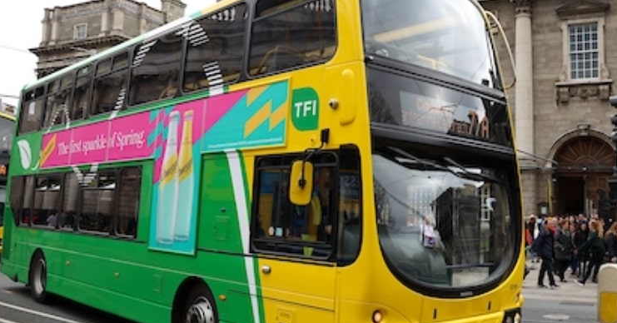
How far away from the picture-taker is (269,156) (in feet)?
20.1

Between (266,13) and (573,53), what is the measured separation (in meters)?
28.5

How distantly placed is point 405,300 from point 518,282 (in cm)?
176

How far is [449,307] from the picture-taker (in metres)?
5.40

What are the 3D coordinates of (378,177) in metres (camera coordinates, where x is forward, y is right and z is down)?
(5.21, 0.59, 0.14)

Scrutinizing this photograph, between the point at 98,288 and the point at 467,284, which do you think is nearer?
the point at 467,284

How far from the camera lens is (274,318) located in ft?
19.2

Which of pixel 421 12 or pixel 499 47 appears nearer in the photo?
pixel 421 12

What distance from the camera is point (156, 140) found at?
320 inches

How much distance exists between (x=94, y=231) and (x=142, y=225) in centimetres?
159

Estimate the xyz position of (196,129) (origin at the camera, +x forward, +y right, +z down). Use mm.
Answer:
(7375, -1290, -371)

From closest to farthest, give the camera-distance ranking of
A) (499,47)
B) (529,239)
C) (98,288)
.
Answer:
(98,288)
(529,239)
(499,47)

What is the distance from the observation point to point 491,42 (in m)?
6.92

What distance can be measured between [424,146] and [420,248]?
91 cm

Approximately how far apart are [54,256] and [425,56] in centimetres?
762

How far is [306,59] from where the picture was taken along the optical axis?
5.98m

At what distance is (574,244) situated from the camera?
17.2 metres

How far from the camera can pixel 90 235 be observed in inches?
376

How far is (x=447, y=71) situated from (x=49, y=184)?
25.7 ft

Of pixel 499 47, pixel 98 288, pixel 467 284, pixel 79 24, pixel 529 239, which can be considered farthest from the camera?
pixel 79 24

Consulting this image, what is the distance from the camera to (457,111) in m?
5.96

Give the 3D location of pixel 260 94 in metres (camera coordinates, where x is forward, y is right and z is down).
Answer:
(6.45, -0.49, -0.68)

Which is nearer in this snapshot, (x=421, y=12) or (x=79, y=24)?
(x=421, y=12)
